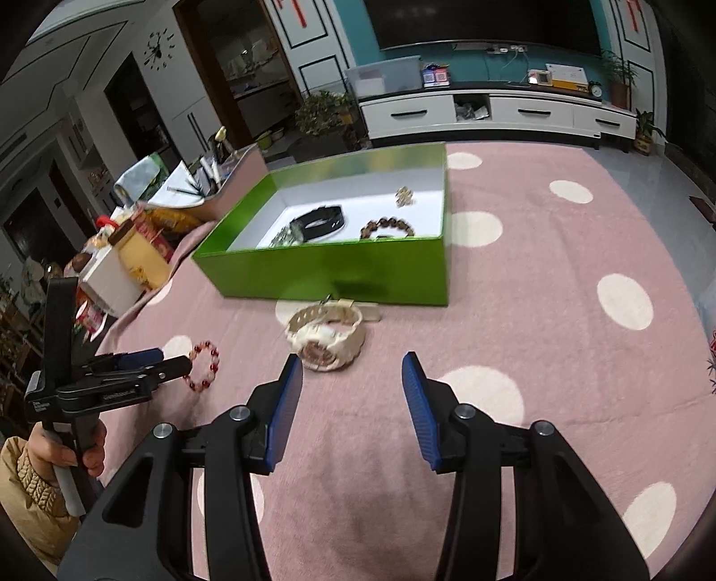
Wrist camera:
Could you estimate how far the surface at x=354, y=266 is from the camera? 8.6 inches
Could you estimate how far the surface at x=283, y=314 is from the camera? 11.0 inches
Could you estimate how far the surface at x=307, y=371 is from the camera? 8.8 inches
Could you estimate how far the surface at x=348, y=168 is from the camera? 14.3 inches
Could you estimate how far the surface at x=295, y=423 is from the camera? 7.6 inches
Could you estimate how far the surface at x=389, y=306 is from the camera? 9.7 inches
